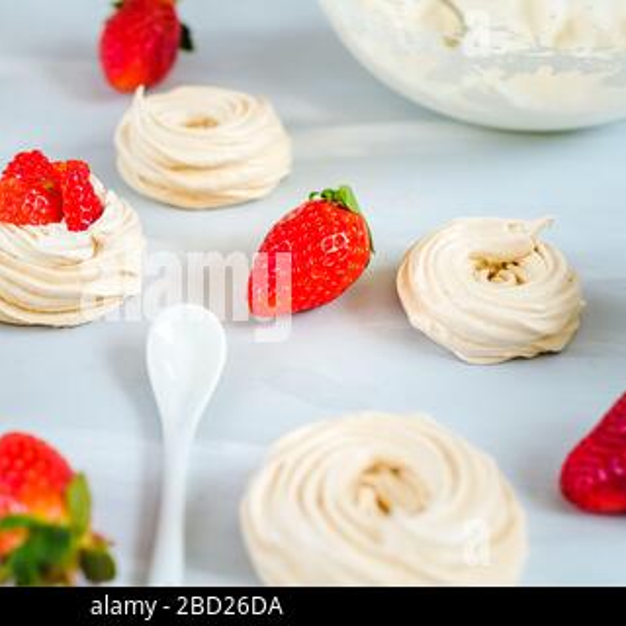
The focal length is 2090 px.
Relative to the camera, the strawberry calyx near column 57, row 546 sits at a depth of 21.5 in.
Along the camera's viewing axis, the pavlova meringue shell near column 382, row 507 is 22.6 in out.
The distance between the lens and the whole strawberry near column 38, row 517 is 21.8 in.
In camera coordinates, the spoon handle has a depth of 22.9 in.
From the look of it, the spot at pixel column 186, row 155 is 28.1 in from the camera.
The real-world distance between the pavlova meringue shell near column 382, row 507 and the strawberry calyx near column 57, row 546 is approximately 3.6 in.
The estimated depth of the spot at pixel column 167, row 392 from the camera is 24.8 in.
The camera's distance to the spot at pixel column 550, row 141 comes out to 29.8 in.
